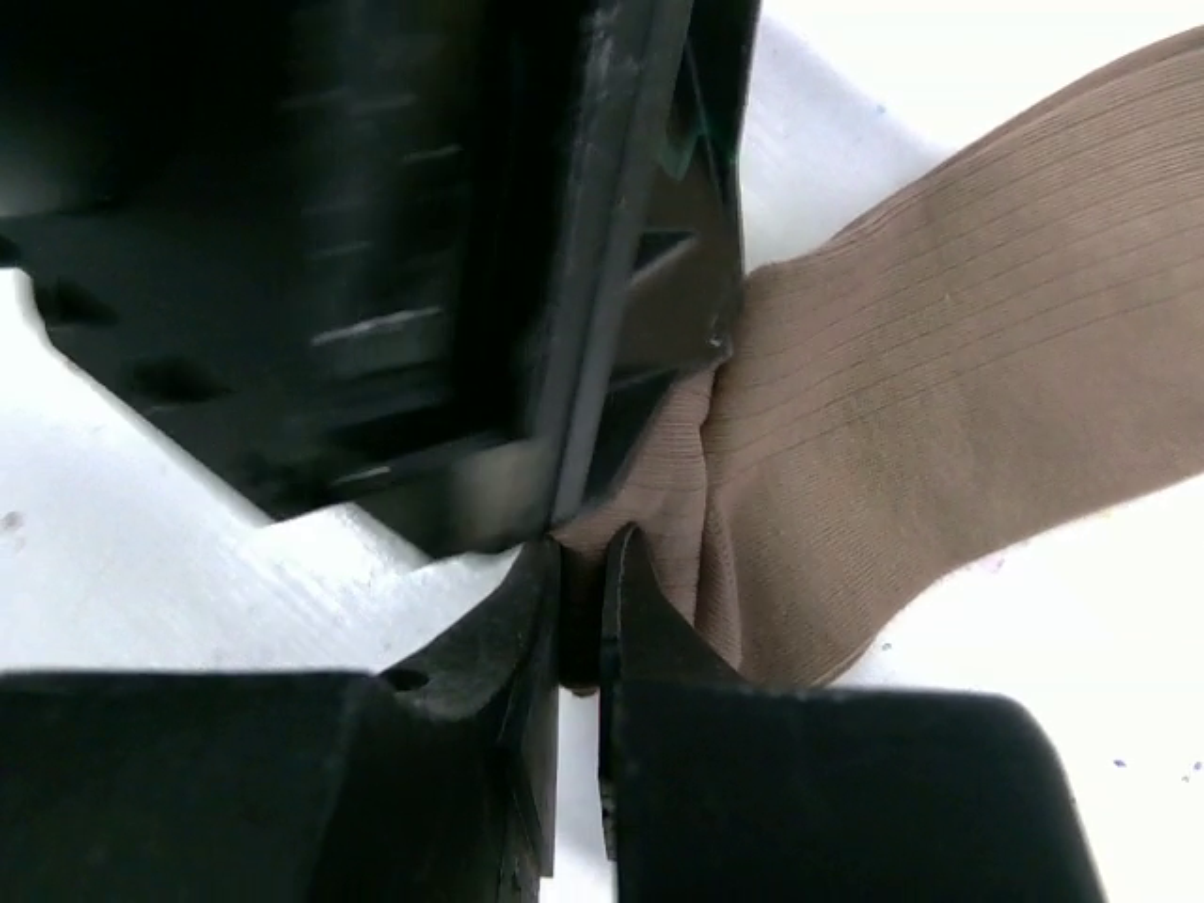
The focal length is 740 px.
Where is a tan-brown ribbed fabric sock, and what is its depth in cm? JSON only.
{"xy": [971, 375], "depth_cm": 15.6}
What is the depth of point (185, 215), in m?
0.05
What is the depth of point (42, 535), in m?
0.16
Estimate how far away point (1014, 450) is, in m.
0.15
